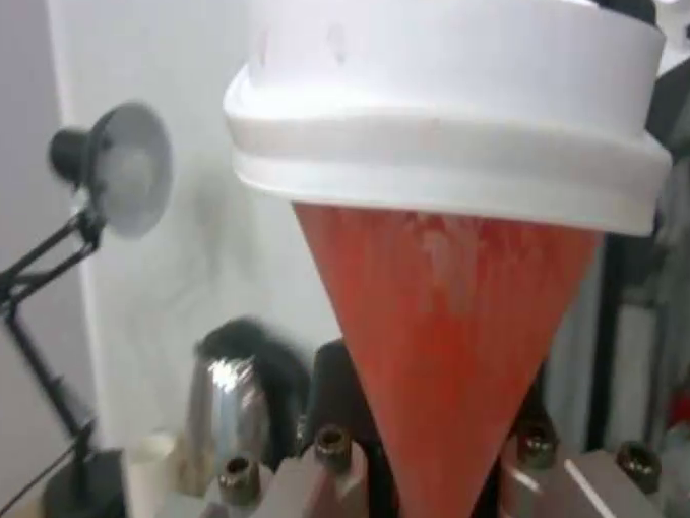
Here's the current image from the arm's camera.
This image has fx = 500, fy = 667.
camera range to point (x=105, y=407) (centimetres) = 117.8
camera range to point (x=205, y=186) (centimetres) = 79.7
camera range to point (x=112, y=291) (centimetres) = 106.0
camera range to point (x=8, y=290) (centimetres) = 77.5
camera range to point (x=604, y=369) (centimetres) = 108.5
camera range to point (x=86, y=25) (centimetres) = 95.7
